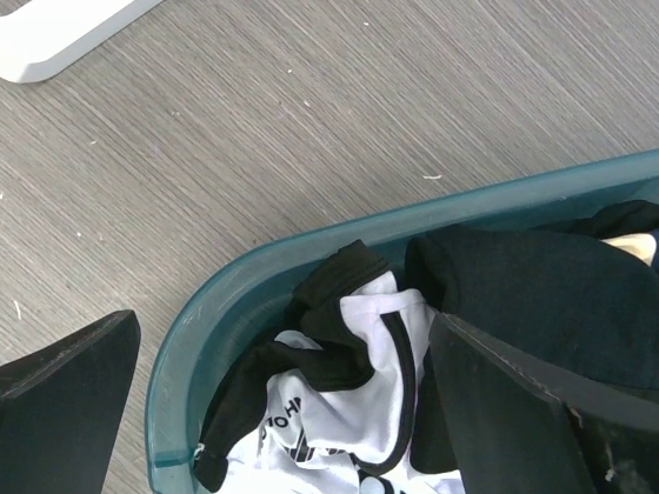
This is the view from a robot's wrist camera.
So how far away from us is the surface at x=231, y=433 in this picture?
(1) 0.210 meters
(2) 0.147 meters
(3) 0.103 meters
(1)
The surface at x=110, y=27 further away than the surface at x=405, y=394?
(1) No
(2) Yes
(2)
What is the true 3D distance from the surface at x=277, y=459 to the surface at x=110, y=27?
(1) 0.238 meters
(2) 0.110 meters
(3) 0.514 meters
(1)
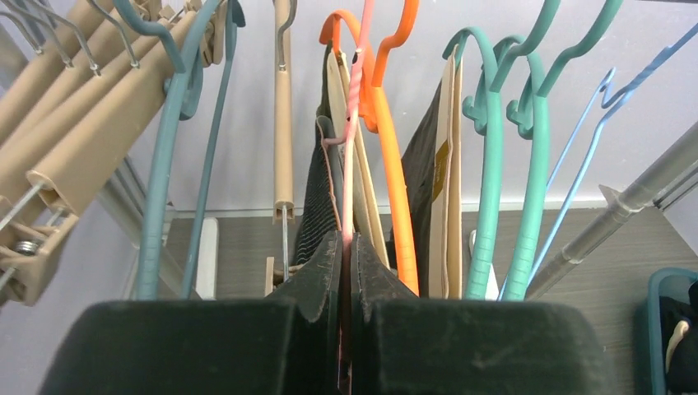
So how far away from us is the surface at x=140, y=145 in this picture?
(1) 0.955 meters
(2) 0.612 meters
(2)
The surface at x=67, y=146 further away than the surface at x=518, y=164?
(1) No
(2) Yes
(1)
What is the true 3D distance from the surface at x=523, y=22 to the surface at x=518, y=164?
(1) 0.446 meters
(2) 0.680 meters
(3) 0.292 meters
(3)
